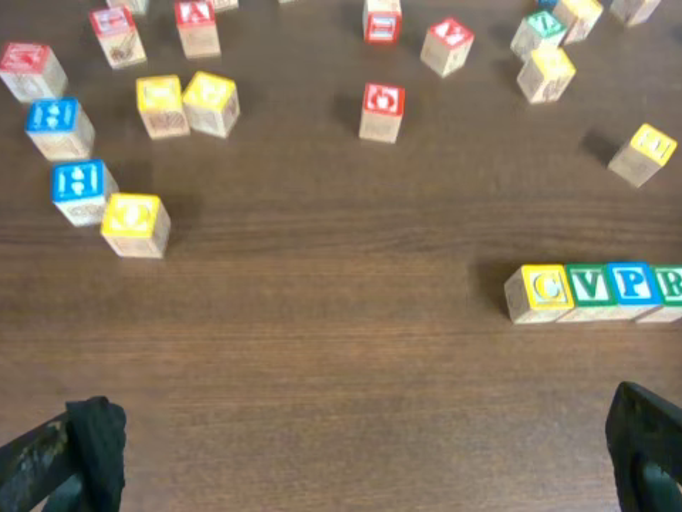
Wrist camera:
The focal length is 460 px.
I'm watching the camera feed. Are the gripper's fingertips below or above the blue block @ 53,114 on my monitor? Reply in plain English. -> The gripper's fingertips appear below the blue block @ 53,114 in the image.
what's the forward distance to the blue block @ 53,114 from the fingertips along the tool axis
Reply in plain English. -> 26 cm more.
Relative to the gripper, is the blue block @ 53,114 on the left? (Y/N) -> Y
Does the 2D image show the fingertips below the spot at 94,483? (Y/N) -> N.
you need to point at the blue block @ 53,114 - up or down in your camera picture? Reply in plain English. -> Should be up.
